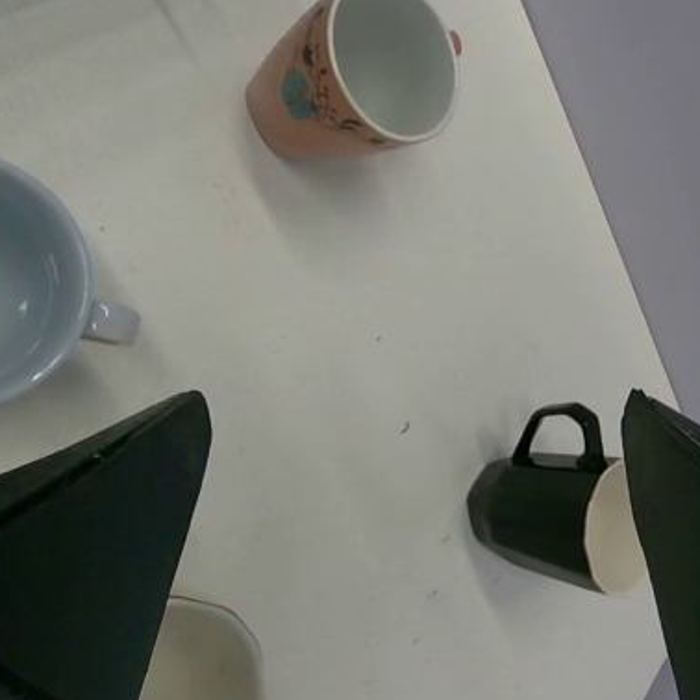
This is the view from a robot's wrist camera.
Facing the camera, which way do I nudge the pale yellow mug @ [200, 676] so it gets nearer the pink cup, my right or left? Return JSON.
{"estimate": "left"}
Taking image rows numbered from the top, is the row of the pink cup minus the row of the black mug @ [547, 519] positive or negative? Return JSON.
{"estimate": "negative"}
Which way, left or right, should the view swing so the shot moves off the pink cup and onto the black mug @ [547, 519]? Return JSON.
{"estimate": "right"}
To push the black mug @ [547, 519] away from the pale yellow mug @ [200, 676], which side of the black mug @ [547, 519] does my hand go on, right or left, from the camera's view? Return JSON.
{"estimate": "left"}
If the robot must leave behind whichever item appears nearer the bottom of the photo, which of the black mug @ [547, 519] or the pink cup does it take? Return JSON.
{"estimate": "the pink cup"}
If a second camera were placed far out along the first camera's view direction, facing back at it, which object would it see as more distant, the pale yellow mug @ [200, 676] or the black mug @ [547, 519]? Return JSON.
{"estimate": "the pale yellow mug"}
